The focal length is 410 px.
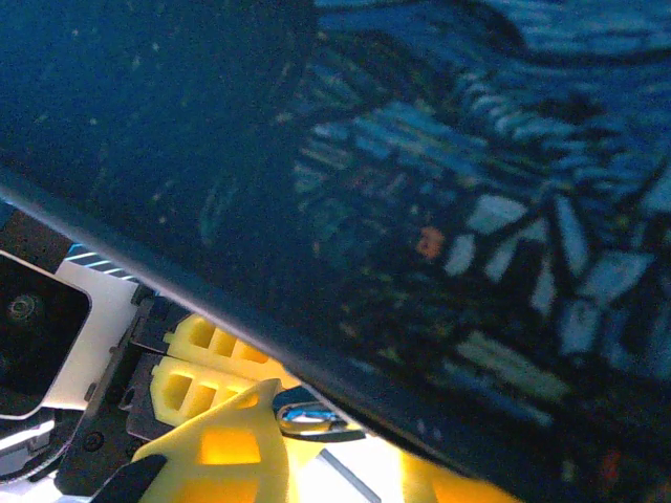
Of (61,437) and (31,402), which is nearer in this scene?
(31,402)

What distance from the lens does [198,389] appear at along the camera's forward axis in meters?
0.13

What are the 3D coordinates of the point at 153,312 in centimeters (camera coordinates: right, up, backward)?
(-6.7, -2.1, -14.8)

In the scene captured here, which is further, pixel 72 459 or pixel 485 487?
pixel 72 459

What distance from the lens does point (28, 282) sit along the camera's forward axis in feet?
0.40

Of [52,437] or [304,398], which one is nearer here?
[304,398]

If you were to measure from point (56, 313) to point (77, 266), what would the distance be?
0.058 feet

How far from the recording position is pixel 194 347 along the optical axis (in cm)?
13.7

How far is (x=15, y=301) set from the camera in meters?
0.12

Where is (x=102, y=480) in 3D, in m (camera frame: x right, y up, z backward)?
(-0.082, -0.078, -0.141)

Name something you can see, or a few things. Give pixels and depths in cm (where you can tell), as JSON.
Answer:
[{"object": "painted tin", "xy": [420, 157]}, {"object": "padlock", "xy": [309, 418], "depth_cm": 7.8}]

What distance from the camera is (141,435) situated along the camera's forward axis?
0.13 metres

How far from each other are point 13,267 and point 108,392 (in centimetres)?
5.3

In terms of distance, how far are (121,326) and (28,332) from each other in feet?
0.11

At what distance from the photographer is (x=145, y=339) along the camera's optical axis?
144 millimetres

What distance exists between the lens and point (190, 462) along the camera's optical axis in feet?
0.20

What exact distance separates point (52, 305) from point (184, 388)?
0.05m

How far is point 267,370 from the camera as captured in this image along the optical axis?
0.421 feet
